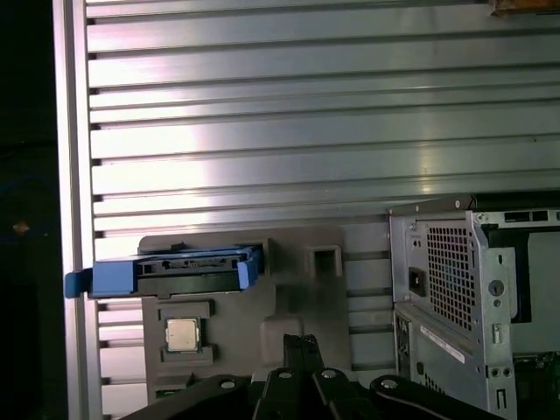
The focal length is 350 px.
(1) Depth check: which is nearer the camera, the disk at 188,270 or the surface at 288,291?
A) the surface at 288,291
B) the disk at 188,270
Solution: B) the disk at 188,270
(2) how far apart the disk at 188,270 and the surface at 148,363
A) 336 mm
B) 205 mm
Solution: B) 205 mm
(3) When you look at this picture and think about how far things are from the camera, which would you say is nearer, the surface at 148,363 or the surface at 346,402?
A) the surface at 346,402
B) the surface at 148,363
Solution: A) the surface at 346,402
